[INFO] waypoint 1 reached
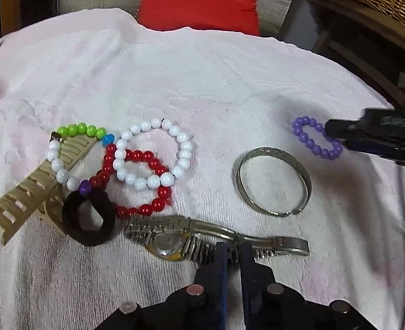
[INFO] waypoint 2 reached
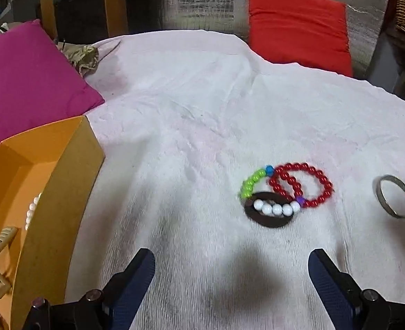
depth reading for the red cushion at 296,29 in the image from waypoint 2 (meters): 0.587
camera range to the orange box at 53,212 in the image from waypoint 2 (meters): 0.146
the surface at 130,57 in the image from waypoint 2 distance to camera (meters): 0.455
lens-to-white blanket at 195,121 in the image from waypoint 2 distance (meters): 0.286
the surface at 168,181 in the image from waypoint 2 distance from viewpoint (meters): 0.213
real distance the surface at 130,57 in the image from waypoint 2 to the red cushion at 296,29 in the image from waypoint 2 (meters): 0.554
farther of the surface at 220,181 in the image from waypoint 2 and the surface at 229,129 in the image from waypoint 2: surface at 229,129 in the image from waypoint 2
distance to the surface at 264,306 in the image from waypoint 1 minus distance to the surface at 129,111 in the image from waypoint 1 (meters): -0.141
